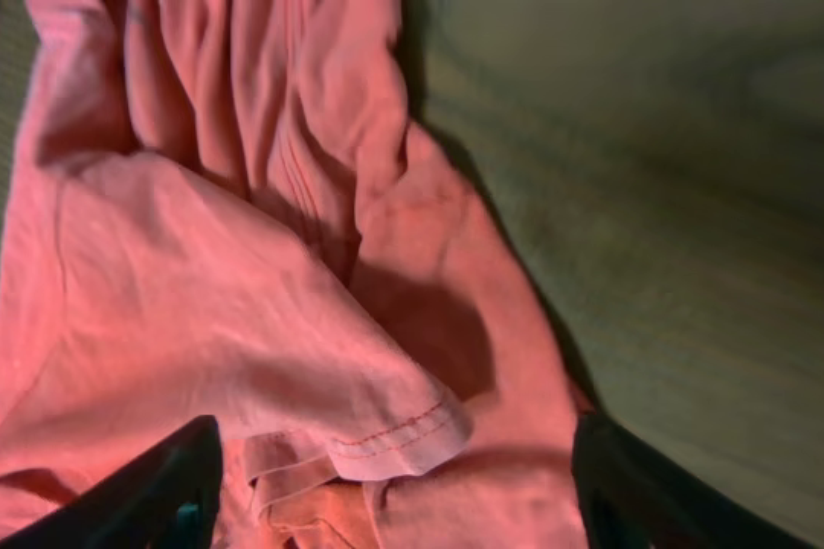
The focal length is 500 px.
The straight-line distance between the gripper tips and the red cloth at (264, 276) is 0.103 metres.
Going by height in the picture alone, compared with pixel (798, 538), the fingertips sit higher.
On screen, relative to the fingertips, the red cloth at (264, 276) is higher.
